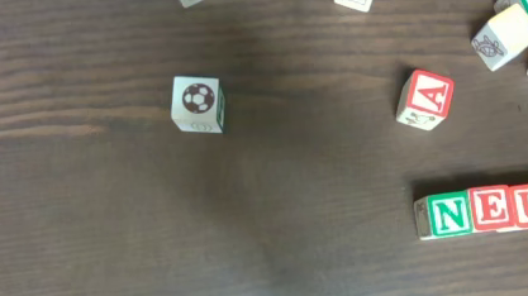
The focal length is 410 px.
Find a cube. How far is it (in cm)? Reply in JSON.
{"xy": [196, 109], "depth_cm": 27.6}
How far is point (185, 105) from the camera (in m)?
0.28
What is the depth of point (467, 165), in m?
0.32
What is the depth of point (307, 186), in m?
0.31
